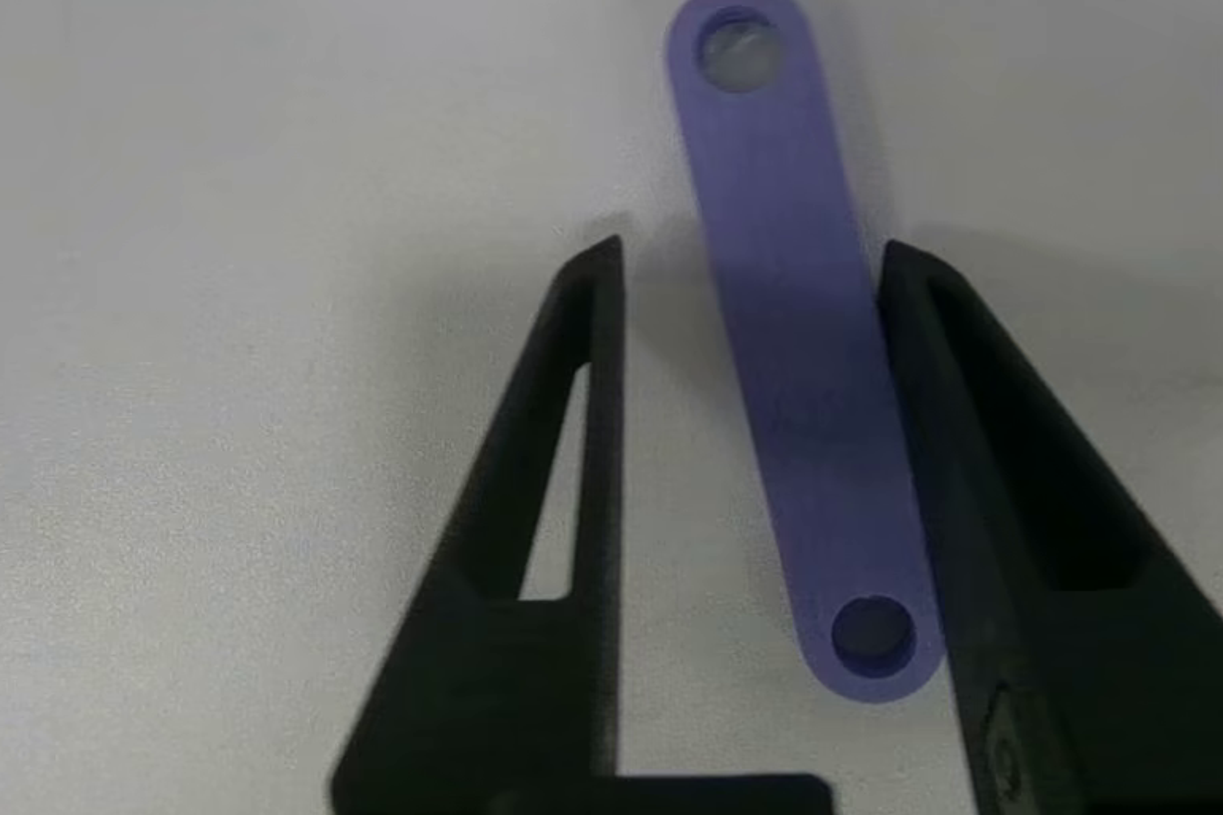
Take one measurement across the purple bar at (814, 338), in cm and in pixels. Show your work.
Real span ~ 1.7 cm
Edges: (734, 357), (879, 323)
Span in pixels = sqrt((879 - 734)**2 + (357 - 323)**2) = 149 px
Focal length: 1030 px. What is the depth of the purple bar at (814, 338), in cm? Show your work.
Depth = focal length * real span / span in pixels = 1030 * 1.7 / 149 = 11.8 cm
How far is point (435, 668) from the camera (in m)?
0.073
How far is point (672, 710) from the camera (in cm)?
13.3
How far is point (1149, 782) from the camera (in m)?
0.063
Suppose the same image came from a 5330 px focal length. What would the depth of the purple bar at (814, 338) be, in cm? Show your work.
Depth = focal length * real span / span in pixels = 5330 * 1.7 / 149 = 60.8 cm
